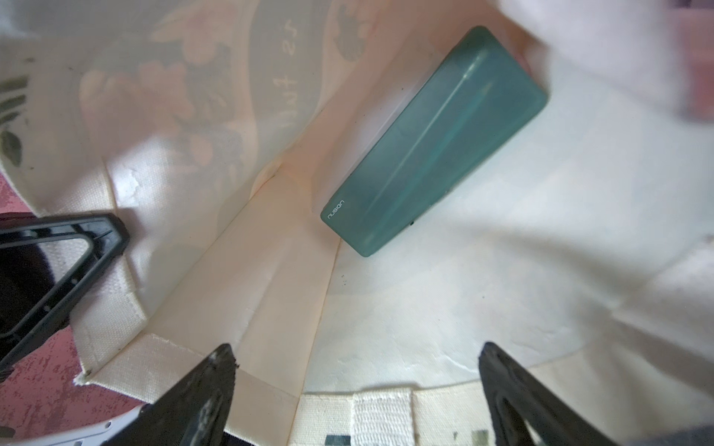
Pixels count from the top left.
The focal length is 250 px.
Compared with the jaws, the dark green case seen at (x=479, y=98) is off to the right.
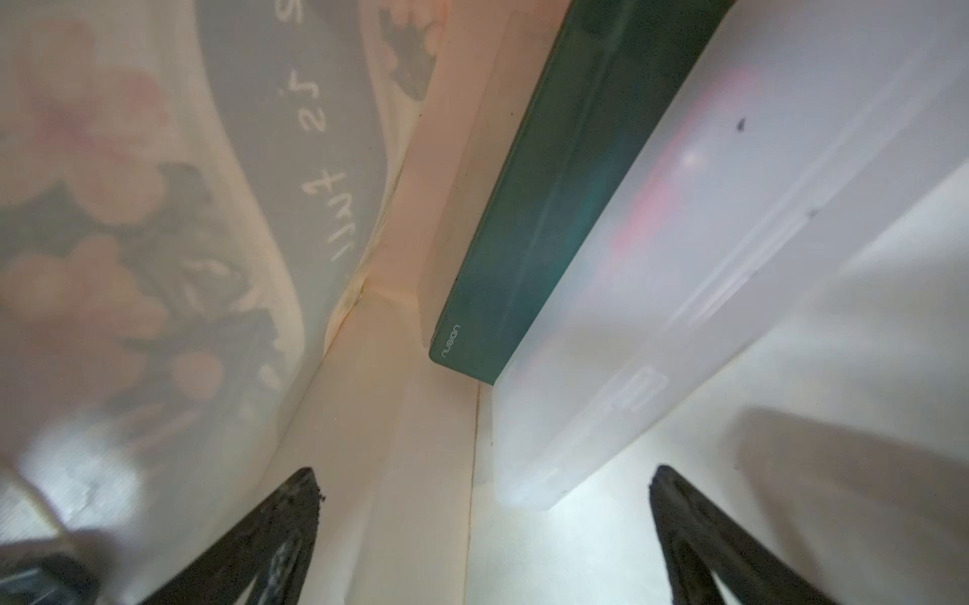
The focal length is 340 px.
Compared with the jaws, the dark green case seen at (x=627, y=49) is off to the right.
